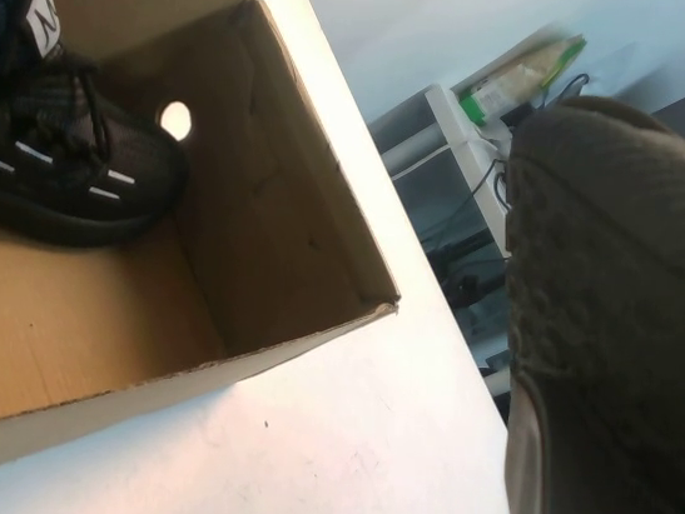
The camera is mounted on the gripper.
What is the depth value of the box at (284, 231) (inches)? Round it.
Looks like 18 inches.
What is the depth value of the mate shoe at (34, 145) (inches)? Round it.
Looks like 13 inches.
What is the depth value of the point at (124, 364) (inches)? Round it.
Looks like 16 inches.
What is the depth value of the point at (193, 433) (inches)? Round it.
Looks like 17 inches.
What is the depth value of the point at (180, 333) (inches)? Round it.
Looks like 18 inches.
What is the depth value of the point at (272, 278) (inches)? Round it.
Looks like 19 inches.
